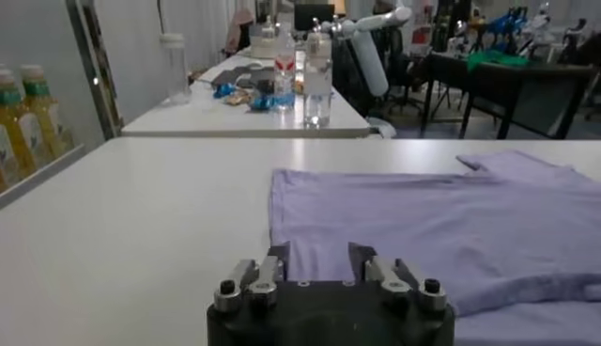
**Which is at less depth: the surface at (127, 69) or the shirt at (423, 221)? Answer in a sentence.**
Out of the surface at (127, 69) and the shirt at (423, 221), closest to the camera is the shirt at (423, 221).

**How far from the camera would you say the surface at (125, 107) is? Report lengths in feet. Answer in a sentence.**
Along the camera's viewing axis, the surface at (125, 107) is 7 ft out.

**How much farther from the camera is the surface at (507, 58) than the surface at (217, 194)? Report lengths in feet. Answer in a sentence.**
Along the viewing axis, the surface at (507, 58) lies beyond the surface at (217, 194) by 6 ft.

